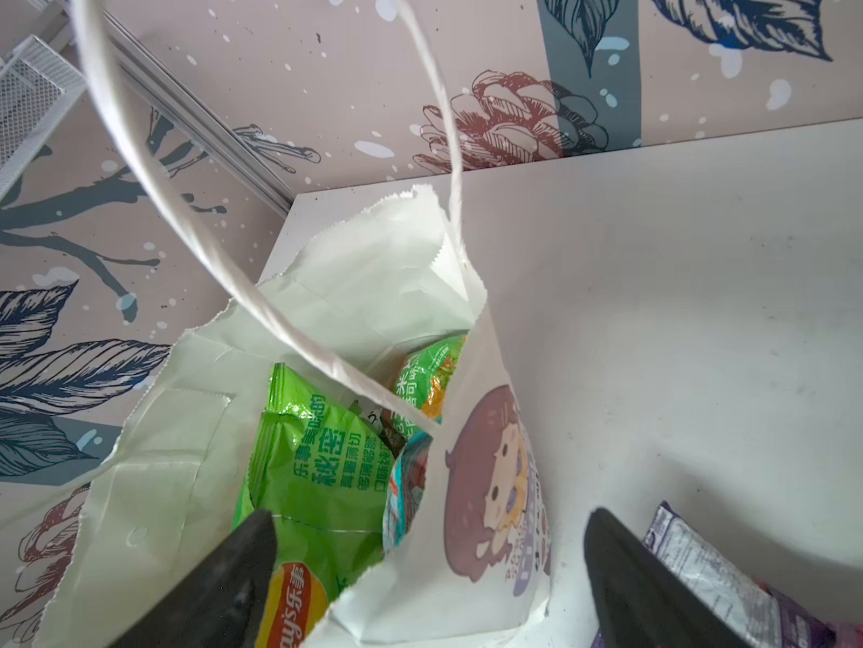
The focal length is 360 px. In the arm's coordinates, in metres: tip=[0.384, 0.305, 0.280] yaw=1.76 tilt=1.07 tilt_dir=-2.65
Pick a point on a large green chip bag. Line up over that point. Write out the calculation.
Large green chip bag: at (317, 466)
Going straight down, the gripper lands at: (524, 532)
Offset right in the picture ≈ -0.120 m
Offset up in the picture ≈ 0.035 m
Picture right, in the arm's axes = (cos(yaw), sin(yaw)) = (cos(1.76), sin(1.76)) = (-0.188, 0.982)
Picture up, in the arm's axes = (-sin(yaw), cos(yaw)) = (-0.982, -0.188)
Move = offset right * picture right + offset up * picture up = -0.120 * (-0.188, 0.982) + 0.035 * (-0.982, -0.188) = (-0.012, -0.124) m
New position = tip + move = (0.384, 0.305) + (-0.012, -0.124) = (0.372, 0.181) m
Length of the move = sqrt((-0.012)^2 + (-0.124)^2) = 0.125 m
Already lined up (within 0.02 m)? 0.125 >= 0.02, so no
